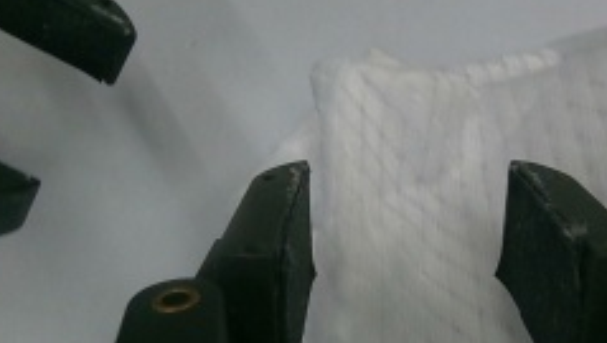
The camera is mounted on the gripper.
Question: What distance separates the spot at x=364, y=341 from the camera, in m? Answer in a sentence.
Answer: The spot at x=364, y=341 lies at roughly 0.143 metres from the camera.

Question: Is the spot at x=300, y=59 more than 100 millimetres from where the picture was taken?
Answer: yes

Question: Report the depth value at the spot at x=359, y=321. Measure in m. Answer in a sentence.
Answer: In camera coordinates, the spot at x=359, y=321 has a depth of 0.145 metres.

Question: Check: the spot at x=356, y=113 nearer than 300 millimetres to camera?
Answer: yes

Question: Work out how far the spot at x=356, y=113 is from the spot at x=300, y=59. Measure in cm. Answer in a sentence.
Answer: The spot at x=356, y=113 and the spot at x=300, y=59 are 3.3 centimetres apart.

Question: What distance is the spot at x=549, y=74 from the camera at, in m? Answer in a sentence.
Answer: Looking through the camera, the spot at x=549, y=74 is about 0.159 metres away.

